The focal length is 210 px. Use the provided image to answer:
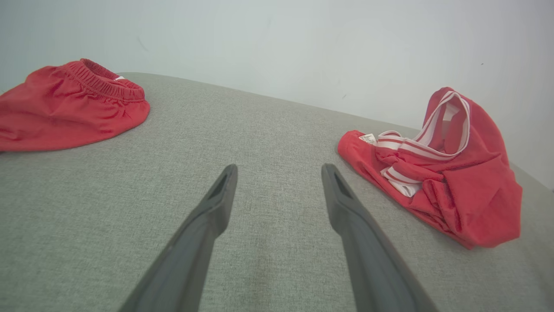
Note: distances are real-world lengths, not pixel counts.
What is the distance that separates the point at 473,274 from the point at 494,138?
6.44 inches

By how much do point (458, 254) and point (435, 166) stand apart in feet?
0.342

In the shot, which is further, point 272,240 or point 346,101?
point 346,101

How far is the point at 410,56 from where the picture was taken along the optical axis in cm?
59.4

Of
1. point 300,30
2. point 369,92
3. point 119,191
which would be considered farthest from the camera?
point 369,92

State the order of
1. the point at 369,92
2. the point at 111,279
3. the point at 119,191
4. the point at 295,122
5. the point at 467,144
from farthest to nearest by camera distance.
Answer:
the point at 369,92 > the point at 295,122 > the point at 467,144 > the point at 119,191 > the point at 111,279

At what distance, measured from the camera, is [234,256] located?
0.179m

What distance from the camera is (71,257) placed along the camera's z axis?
0.150 meters

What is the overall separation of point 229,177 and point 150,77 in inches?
17.85

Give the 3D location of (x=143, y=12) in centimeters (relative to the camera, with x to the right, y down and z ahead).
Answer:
(-34.2, -38.7, 51.3)

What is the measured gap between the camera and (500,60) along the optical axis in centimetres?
59.8

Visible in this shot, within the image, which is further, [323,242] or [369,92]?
[369,92]

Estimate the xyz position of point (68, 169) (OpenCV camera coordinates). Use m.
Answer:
(-0.208, 0.004, 0.200)

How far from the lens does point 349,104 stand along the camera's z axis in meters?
0.672

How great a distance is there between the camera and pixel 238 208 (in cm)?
21.0

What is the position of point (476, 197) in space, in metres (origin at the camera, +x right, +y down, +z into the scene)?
(0.216, 0.035, 0.223)

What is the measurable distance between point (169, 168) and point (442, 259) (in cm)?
31.1

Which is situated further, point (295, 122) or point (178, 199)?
point (295, 122)

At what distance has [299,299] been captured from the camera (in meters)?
0.168

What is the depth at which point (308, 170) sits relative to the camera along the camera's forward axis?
0.886 feet

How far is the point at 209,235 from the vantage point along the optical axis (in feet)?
0.262

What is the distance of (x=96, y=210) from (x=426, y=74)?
0.813m

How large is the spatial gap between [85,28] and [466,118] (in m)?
0.846
